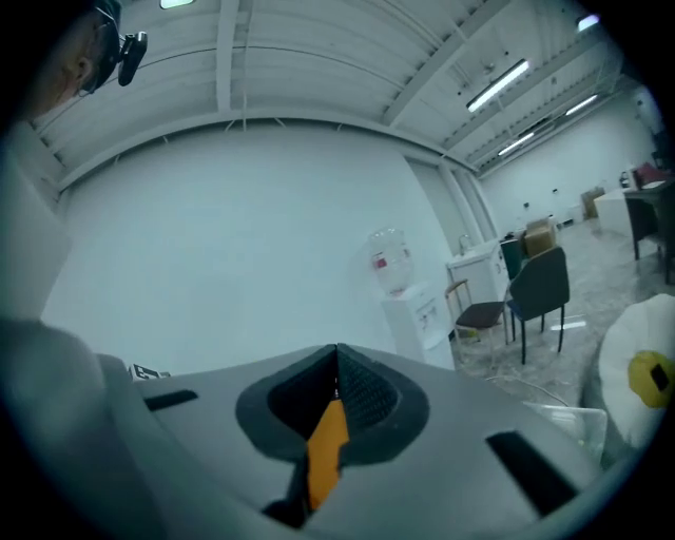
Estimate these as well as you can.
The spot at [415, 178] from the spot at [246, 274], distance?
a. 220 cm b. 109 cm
a.
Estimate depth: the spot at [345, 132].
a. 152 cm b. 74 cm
a.
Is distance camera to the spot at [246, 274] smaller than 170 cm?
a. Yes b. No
a.
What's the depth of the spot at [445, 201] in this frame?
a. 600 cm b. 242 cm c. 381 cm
b.
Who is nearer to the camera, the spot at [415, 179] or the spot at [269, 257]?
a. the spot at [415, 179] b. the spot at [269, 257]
b.
